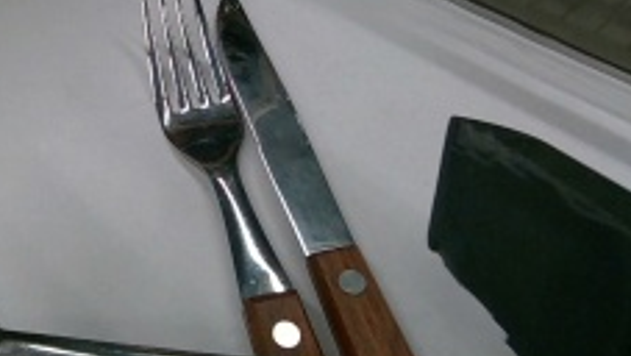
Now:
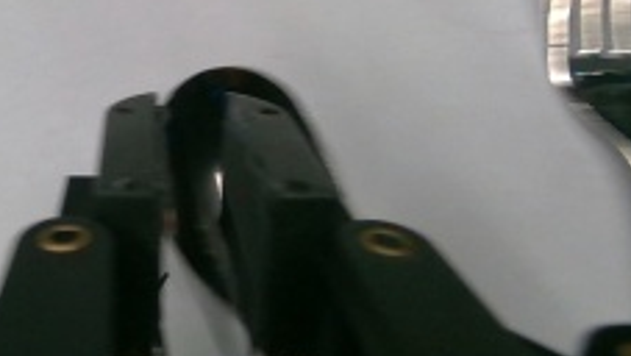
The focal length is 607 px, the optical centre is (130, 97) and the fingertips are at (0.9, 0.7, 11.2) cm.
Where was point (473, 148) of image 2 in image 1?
[113, 195]
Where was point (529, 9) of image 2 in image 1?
[146, 86]
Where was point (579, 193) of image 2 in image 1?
[183, 210]
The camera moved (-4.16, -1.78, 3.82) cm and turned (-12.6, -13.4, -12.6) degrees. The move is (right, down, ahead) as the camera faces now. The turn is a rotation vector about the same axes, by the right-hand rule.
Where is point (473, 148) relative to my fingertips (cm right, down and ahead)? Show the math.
Match in image 1: (113, 195)
Lens distortion: small
Corrected for the turn = (113, 195) rotated by (12.6, 13.4, 12.6) degrees = (249, 71)
Parallax in x = 249 - 473 = -224 px
Pixels from centre = 249 - 130 = 119 px
Depth = (focal length * move right - pixels from centre * move ahead) / parallax = (607 * (-4.16) - 119 * 3.82) / (-224) = (-2525.12 - 454.58) / (-224) = -2979.7 / (-224) = 13.3 cm
Right of the camera = (x - centre x) * depth / focal length = (473 - 130) * 13.3 / 607 = 7.5 cm
Down from the camera = (y - centre y) * depth / focal length = (148 - 97) * 13.3 / 607 = 1.1 cm
Offset = (right, down, depth) - fingertips = (7.5, 1.1, 13.3) - (0.9, 0.7, 11.2) = (6.6, 0.4, 2.1) cm
Between the fingers? no
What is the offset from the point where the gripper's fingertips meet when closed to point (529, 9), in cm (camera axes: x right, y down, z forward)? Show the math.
Match in image 1: (146, 86)
Lens distortion: small
Corrected for the turn = (146, 86) rotated by (12.6, 13.4, 12.6) degrees = (311, -32)
Parallax in x = 311 - 529 = -218 px
Pixels from centre = 311 - 130 = 181 px
Depth = (focal length * move right - pixels from centre * move ahead) / parallax = (607 * (-4.16) - 181 * 3.82) / (-218) = (-2525.12 - 691.42) / (-218) = -3216.54 / (-218) = 14.8 cm
Right of the camera = (x - centre x) * depth / focal length = (529 - 130) * 14.8 / 607 = 9.7 cm
Down from the camera = (y - centre y) * depth / focal length = (9 - 97) * 14.8 / 607 = -2.1 cm
Offset = (right, down, depth) - fingertips = (9.7, -2.1, 14.8) - (0.9, 0.7, 11.2) = (8.8, -2.8, 3.6) cm
Between the fingers? no
